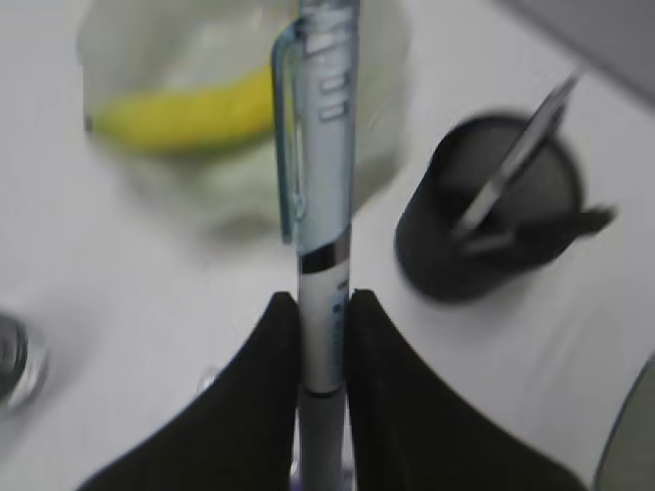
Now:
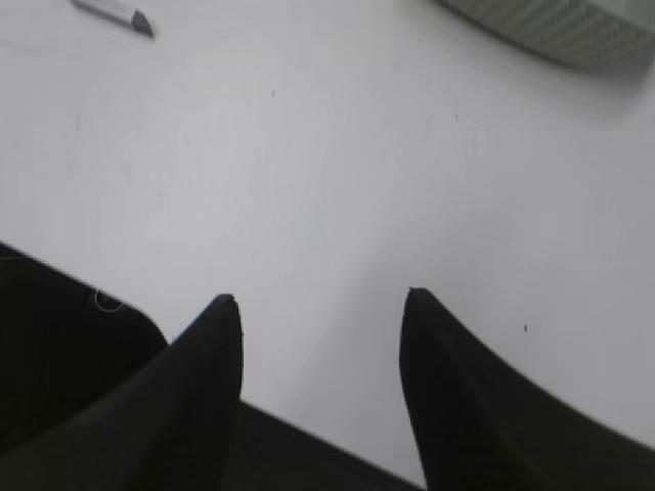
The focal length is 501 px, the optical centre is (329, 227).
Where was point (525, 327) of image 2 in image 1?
out of view
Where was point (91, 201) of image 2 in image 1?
out of view
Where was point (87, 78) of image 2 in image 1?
out of view
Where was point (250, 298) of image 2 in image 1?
out of view
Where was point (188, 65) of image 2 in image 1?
out of view
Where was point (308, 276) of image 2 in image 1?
out of view
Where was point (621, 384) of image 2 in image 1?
out of view
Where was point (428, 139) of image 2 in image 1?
out of view
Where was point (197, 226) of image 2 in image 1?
out of view
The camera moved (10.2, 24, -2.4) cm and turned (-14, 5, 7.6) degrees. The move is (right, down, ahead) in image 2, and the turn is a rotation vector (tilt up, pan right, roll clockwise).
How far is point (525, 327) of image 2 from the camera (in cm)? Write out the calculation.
In image 1: out of view, so can't triangulate
Depth by eye ≈ 35.6 cm
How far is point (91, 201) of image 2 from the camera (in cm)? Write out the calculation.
In image 1: out of view, so can't triangulate
Depth by eye ≈ 32.8 cm
